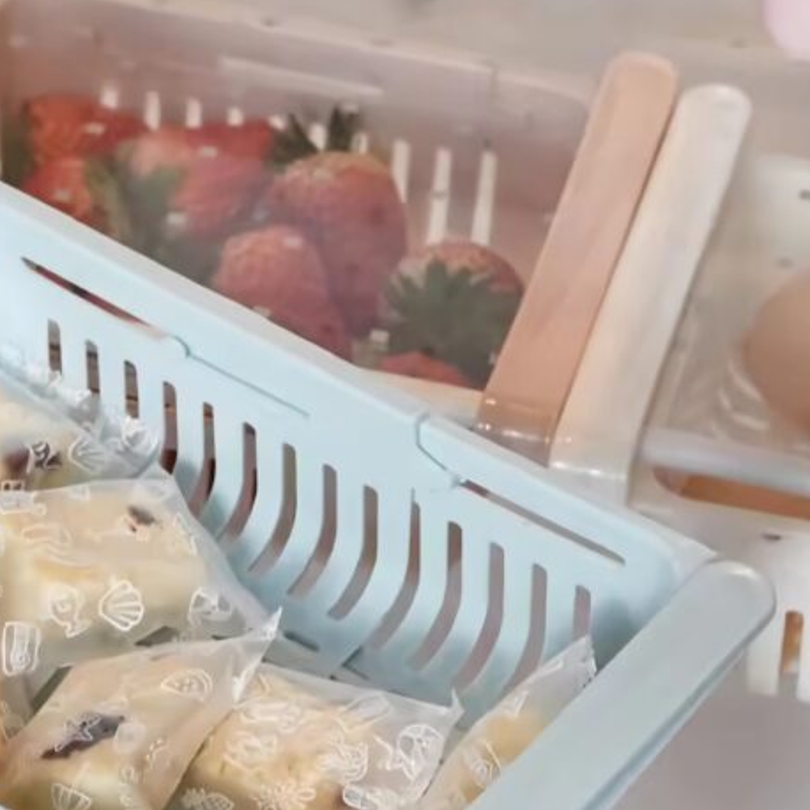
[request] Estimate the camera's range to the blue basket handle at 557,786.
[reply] about 696 millimetres
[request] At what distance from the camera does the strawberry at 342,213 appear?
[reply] about 903 millimetres
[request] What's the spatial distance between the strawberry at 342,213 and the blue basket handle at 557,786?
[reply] about 242 millimetres
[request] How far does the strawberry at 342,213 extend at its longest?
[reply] about 49 millimetres
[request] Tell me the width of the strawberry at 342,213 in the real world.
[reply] about 29 millimetres
